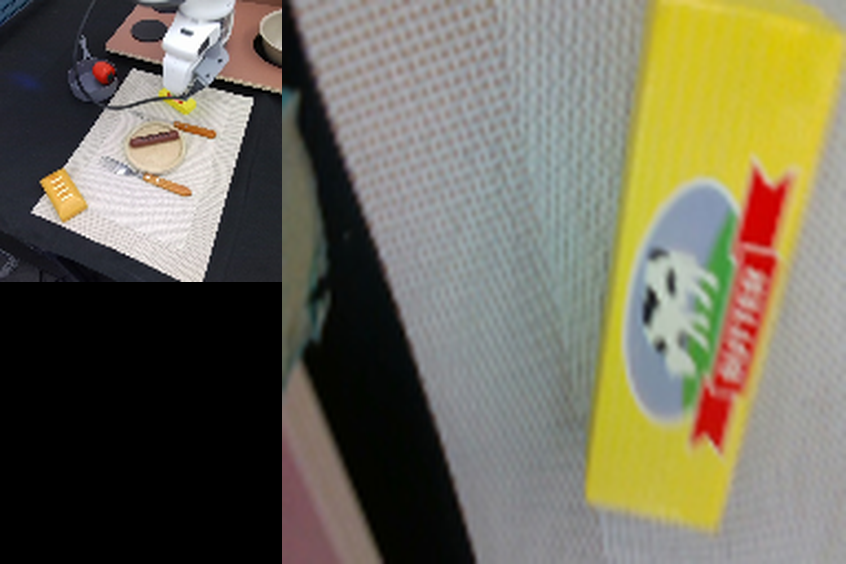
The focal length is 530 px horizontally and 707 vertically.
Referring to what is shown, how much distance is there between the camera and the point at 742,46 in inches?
4.25
